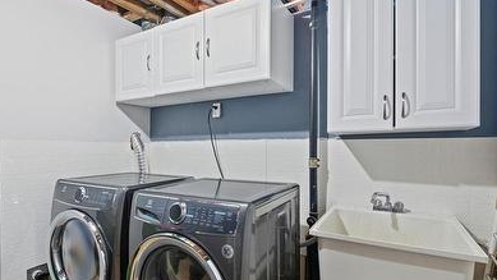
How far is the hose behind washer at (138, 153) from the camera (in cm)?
233.0
